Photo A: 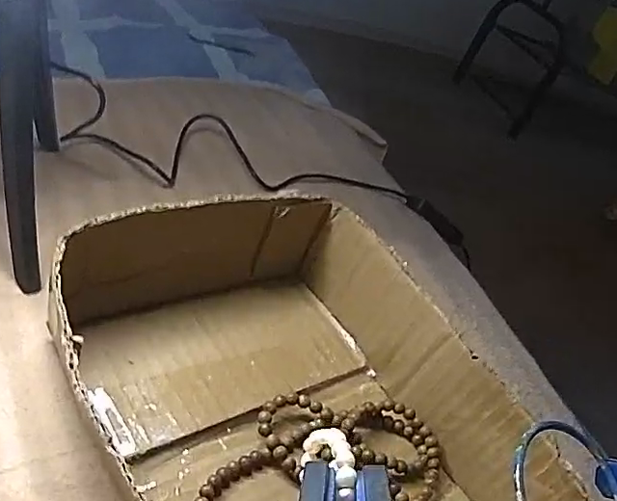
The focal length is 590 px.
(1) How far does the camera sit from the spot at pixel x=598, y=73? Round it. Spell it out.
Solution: One hundred eighty-one centimetres.
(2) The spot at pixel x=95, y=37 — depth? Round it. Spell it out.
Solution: Fifty-five centimetres.
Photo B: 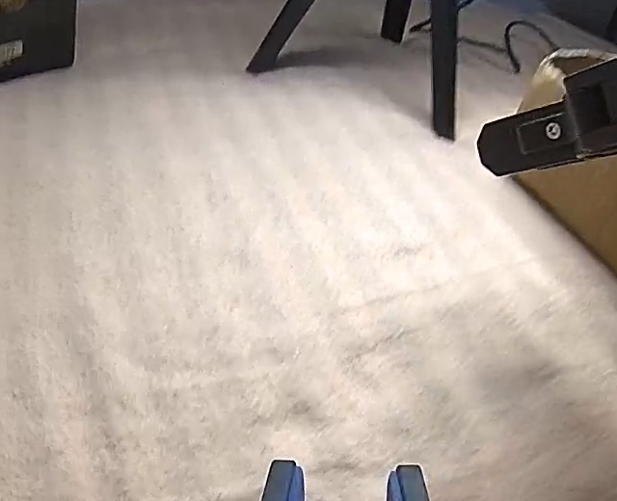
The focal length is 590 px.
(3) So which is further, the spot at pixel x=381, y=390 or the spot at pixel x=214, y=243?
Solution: The spot at pixel x=214, y=243.
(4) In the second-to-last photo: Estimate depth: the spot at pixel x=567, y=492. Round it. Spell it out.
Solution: Twenty-four centimetres.
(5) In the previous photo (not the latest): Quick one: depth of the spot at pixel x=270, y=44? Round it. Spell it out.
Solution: Sixty-eight centimetres.
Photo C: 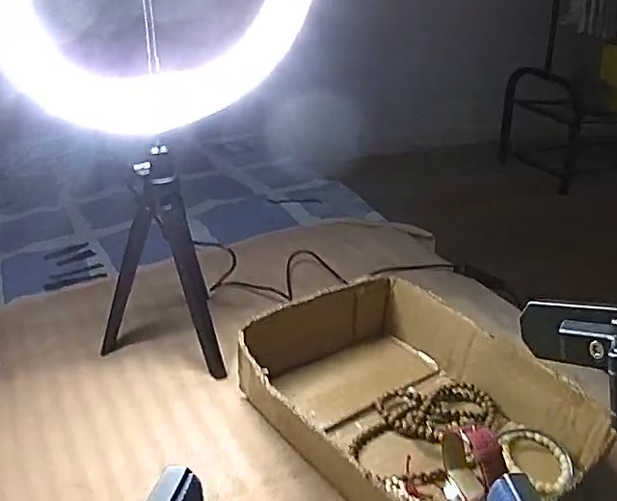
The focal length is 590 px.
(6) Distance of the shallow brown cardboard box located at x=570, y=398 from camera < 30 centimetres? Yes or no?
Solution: No.
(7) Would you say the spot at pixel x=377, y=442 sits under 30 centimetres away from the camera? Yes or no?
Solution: No.
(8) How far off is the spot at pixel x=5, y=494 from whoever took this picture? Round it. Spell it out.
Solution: Thirty-six centimetres.
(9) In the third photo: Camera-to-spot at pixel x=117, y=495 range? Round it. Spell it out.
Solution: Thirty-seven centimetres.
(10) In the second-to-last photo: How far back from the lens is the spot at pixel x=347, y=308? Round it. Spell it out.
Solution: Twenty centimetres.
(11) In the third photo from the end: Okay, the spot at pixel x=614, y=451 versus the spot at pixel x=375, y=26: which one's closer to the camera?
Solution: The spot at pixel x=614, y=451.
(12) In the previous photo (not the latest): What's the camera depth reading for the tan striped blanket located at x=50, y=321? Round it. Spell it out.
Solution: Eighteen centimetres.
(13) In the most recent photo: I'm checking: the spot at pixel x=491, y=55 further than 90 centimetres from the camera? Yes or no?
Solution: Yes.
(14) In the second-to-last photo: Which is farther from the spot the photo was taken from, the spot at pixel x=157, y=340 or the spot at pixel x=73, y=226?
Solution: The spot at pixel x=73, y=226.
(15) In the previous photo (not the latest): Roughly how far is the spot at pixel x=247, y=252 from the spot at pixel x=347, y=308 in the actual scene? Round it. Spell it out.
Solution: Four centimetres.
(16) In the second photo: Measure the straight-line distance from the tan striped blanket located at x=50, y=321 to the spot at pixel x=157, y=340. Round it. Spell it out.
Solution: Four centimetres.
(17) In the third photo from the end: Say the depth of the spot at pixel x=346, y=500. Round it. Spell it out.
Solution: Eleven centimetres.
